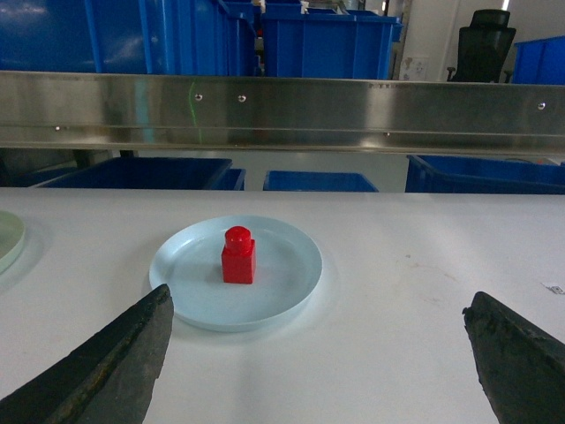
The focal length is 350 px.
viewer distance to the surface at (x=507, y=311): 3 inches
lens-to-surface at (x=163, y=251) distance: 16 inches
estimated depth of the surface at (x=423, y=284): 15 inches
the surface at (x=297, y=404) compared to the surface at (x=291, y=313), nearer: The surface at (x=297, y=404)
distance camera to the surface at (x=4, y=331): 13 inches
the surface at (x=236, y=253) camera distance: 14 inches
